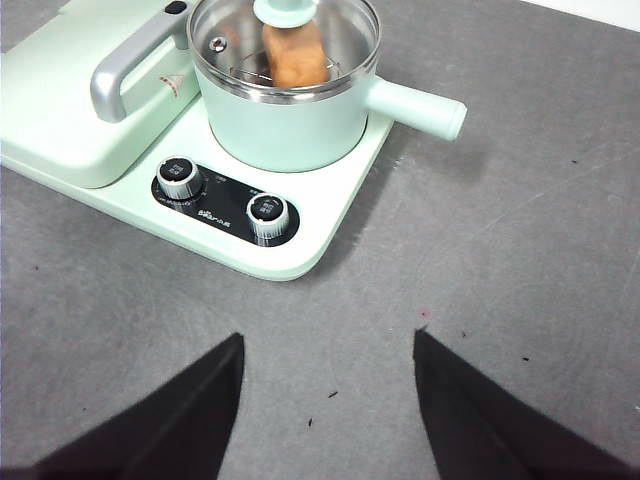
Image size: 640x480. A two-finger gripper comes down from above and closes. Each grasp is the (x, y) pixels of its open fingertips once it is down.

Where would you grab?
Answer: [[234, 222], [302, 216]]

